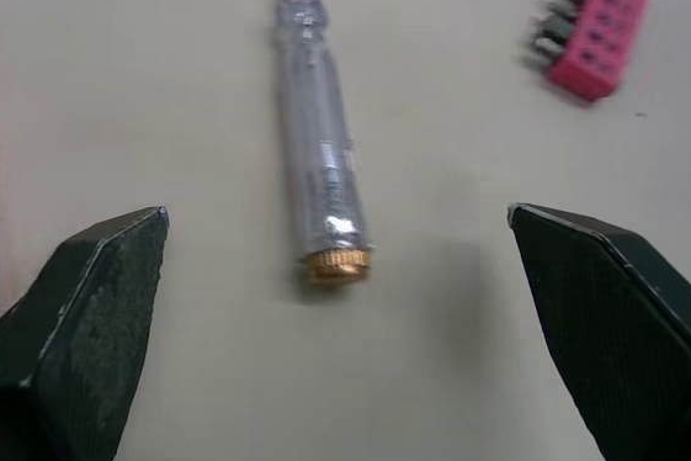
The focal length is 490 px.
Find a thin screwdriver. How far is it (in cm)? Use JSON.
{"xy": [335, 247], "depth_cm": 10.6}
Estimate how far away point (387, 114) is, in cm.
13.0
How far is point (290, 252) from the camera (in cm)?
11.4
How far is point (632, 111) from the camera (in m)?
0.145
